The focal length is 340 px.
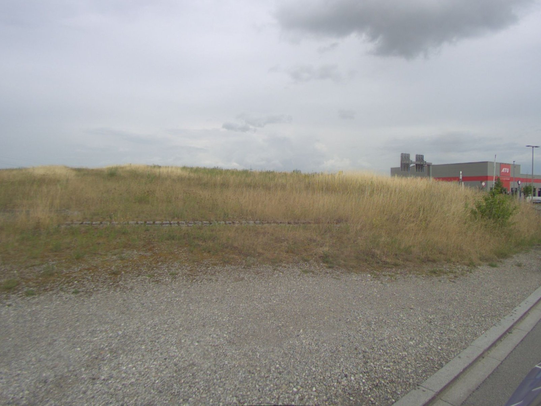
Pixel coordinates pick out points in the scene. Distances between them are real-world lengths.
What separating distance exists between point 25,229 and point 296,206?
6.71 metres

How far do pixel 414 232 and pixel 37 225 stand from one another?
330 inches

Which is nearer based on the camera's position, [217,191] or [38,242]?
[38,242]

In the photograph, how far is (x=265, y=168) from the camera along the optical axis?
28.4 metres

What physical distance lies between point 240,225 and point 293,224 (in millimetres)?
1290

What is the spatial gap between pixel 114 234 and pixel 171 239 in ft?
3.58

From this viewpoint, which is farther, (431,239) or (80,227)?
(431,239)

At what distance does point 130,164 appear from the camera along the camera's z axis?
41264mm

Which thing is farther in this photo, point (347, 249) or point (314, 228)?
point (314, 228)

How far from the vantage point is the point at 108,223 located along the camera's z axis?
6847mm

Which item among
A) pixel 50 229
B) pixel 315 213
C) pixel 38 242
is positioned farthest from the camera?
pixel 315 213

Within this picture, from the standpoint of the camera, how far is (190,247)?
576 cm

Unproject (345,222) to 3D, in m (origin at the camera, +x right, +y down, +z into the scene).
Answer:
(1.95, 0.48, 8.64)

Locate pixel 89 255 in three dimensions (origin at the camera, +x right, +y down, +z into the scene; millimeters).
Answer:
(-2735, 771, 5137)

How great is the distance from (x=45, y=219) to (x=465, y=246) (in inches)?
374

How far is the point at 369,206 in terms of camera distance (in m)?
9.82

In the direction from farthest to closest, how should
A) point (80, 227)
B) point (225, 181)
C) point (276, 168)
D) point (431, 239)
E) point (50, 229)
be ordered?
1. point (276, 168)
2. point (225, 181)
3. point (431, 239)
4. point (80, 227)
5. point (50, 229)

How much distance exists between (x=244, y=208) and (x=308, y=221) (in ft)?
7.88

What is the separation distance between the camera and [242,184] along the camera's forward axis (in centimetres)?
1903

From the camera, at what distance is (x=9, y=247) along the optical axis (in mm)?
5331

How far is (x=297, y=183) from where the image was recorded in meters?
18.1

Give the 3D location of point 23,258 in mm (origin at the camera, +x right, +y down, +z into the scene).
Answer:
(-3538, 765, 4887)

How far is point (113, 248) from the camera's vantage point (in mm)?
5536
